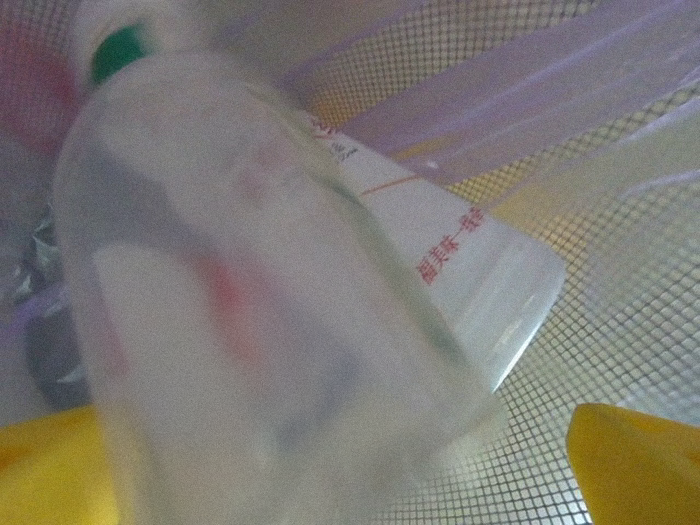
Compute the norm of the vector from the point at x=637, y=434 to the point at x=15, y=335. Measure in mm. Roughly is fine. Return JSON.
{"estimate_mm": 303}
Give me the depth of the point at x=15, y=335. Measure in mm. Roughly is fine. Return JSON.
{"estimate_mm": 249}
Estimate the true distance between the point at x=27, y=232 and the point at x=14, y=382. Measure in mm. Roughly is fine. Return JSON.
{"estimate_mm": 88}
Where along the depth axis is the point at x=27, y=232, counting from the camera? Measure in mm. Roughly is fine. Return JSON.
{"estimate_mm": 255}
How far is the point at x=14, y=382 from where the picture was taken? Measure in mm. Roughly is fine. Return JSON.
{"estimate_mm": 247}
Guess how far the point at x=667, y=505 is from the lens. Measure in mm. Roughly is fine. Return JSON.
{"estimate_mm": 63}
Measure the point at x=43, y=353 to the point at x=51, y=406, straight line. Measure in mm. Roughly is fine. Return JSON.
{"estimate_mm": 32}
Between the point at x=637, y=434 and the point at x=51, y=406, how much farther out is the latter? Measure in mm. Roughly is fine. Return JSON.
{"estimate_mm": 185}
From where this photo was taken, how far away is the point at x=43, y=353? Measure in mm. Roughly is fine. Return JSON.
{"estimate_mm": 253}
